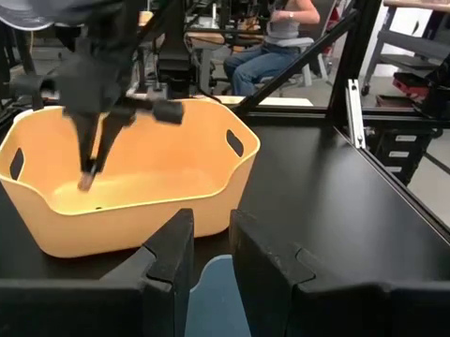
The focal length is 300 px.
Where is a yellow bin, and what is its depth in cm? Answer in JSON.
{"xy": [178, 167], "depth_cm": 52.1}
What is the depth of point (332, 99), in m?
0.698
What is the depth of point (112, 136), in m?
0.346
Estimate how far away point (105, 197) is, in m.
0.455
